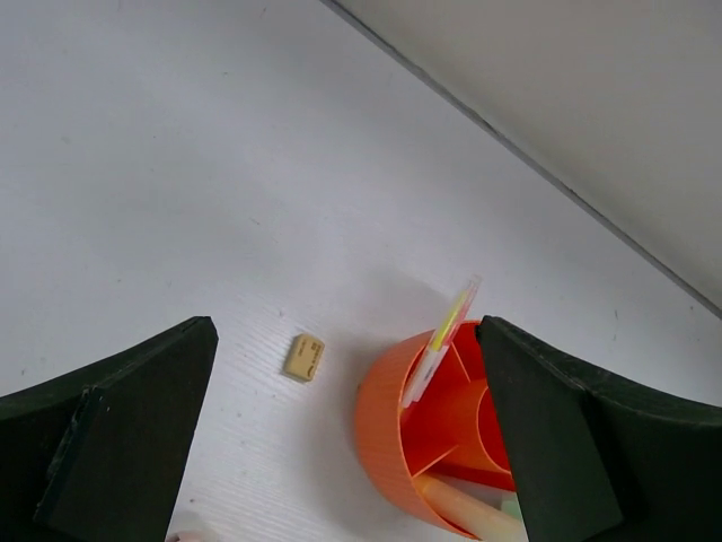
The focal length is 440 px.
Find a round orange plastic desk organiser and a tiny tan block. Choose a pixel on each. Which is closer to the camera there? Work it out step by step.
Round orange plastic desk organiser: at (449, 434), depth ≈ 29.7 cm
Tiny tan block: at (305, 356), depth ≈ 35.1 cm
Depths: 29.7 < 35.1
Closer: round orange plastic desk organiser
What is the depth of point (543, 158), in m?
0.577
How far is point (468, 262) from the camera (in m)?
0.472
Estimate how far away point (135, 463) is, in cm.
9.9
